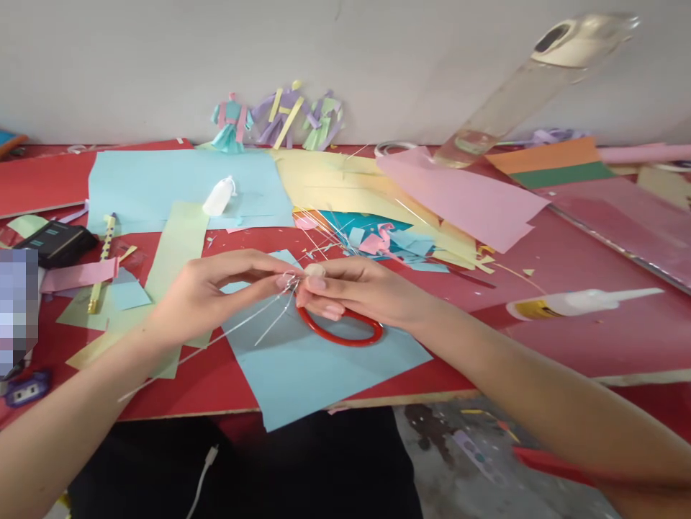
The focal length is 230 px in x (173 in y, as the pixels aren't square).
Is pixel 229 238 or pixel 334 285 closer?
pixel 334 285

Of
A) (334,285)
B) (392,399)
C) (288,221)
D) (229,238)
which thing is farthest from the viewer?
(288,221)

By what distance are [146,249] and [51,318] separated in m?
0.143

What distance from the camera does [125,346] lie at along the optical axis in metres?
0.122

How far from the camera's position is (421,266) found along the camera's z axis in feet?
1.217

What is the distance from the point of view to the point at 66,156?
235mm

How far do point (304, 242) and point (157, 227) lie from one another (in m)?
0.206

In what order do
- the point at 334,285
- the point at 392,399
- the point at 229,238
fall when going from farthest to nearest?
the point at 229,238
the point at 392,399
the point at 334,285

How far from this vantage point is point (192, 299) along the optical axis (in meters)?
0.135

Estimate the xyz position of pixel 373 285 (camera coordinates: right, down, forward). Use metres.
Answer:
(0.019, 0.027, 0.203)

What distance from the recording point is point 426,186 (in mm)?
506

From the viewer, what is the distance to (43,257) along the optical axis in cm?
14.6

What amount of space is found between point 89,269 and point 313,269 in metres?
0.256

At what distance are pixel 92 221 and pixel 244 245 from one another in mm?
222

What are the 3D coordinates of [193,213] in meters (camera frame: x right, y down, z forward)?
(-0.206, -0.092, 0.284)

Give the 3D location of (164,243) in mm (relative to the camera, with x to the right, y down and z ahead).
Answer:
(-223, -30, 242)

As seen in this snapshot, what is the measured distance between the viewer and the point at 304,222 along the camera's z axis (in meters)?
0.349

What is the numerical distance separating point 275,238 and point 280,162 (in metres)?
0.222

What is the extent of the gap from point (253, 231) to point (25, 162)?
0.408 meters

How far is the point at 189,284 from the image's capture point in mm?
134

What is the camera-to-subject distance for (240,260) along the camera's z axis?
0.154 metres

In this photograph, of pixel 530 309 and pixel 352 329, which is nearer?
pixel 352 329

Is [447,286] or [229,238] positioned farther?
[447,286]
